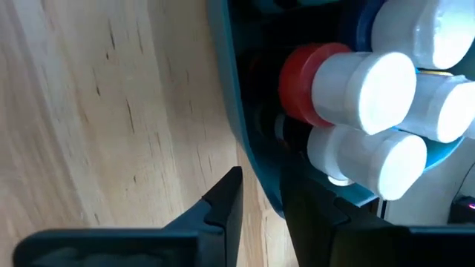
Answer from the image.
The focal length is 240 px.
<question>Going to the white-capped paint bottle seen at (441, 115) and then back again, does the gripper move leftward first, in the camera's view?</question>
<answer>No.</answer>
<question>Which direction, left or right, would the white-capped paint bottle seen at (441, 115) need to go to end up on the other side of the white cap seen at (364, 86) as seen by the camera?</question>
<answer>Left.</answer>
